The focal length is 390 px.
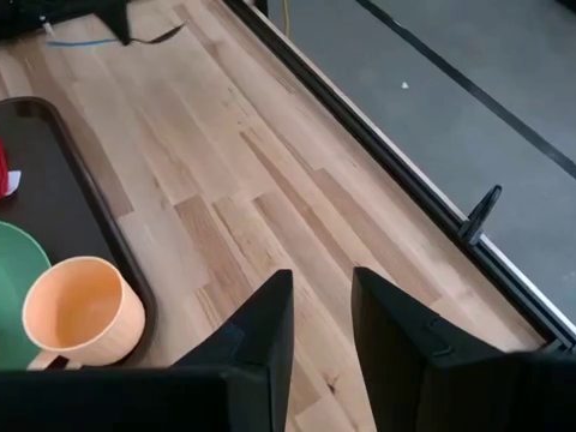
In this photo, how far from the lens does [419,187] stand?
1.709 feet

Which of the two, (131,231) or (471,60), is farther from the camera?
(471,60)

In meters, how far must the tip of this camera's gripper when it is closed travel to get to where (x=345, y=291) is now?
0.355

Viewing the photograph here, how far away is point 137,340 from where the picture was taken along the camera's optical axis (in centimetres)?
39.1

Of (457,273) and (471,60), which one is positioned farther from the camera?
(471,60)

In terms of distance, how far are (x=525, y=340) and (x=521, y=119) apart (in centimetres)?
176.5

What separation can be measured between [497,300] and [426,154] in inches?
53.81

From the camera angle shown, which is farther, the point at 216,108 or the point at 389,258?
the point at 216,108

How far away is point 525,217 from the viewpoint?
1.564 meters

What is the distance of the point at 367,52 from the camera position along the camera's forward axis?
6.842 ft

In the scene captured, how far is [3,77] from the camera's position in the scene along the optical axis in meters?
0.611

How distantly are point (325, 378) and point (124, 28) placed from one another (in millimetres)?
534

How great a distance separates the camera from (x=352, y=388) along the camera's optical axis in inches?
15.69

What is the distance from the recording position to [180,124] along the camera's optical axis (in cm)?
57.5

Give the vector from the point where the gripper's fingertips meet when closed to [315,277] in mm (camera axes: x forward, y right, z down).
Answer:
(350, 23, 54)

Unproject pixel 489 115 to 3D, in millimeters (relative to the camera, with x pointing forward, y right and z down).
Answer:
(1865, 961, -480)

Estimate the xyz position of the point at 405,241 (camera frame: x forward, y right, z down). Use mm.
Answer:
(490, 146, 32)

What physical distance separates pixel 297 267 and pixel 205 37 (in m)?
0.463

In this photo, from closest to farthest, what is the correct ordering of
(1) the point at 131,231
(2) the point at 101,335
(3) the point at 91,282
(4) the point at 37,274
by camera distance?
(2) the point at 101,335, (3) the point at 91,282, (4) the point at 37,274, (1) the point at 131,231

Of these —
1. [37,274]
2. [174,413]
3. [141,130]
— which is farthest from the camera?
[141,130]

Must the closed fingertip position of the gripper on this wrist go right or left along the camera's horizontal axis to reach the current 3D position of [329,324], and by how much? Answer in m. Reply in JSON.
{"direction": "right", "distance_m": 0.037}

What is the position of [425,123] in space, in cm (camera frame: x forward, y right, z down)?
(181.8, 63.9, -43.4)

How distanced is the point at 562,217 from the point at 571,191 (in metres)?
0.161

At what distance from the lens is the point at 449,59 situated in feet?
6.826

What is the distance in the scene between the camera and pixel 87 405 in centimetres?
3.4

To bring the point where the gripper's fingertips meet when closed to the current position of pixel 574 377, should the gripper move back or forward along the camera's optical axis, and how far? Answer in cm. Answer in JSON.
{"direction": "back", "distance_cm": 7.3}

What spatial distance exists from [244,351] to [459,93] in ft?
7.086
